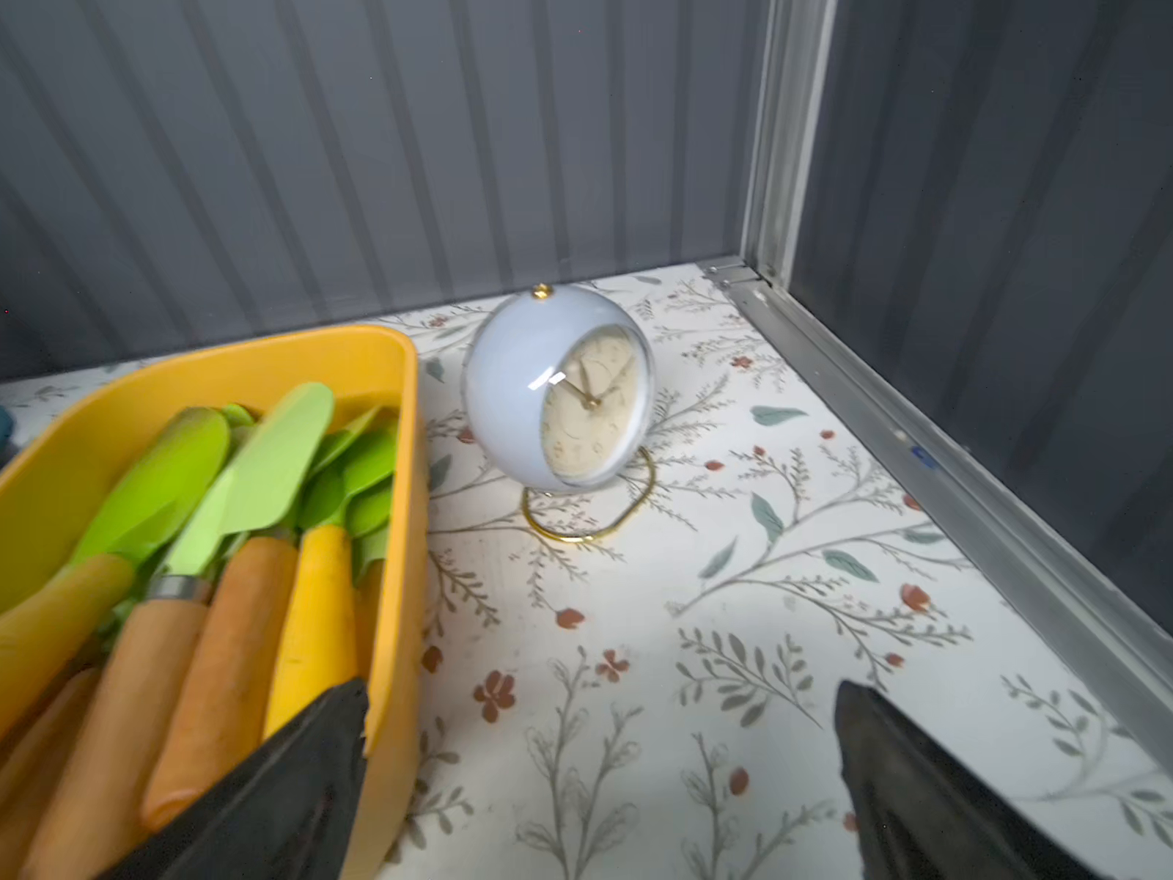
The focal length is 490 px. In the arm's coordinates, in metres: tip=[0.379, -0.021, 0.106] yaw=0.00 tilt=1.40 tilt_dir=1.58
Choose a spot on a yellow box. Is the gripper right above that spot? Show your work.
Yellow box: pixel (396, 533)
Going straight down, the gripper lands at: (623, 869)
Gap right in the image ≈ -0.072 m
Gap up in the image ≈ 0.067 m
Image right, in the arm's axes = (cos(yaw), sin(yaw)) = (cos(0.00), sin(0.00)) = (1.000, 0.000)
Image up, in the arm's axes = (-sin(yaw), cos(yaw)) = (0.000, 1.000)
Move = gap right × image right + gap up × image up = -0.072 × (1.000, 0.000) + 0.067 × (0.000, 1.000) = (-0.072, 0.067) m
Target = tip + move = (0.379, -0.021) + (-0.072, 0.067) = (0.307, 0.046) m
Distance to move = √((-0.072)² + 0.067²) = 0.098 m
Lined up (within 0.02 m)? 0.098 ≥ 0.02, so no
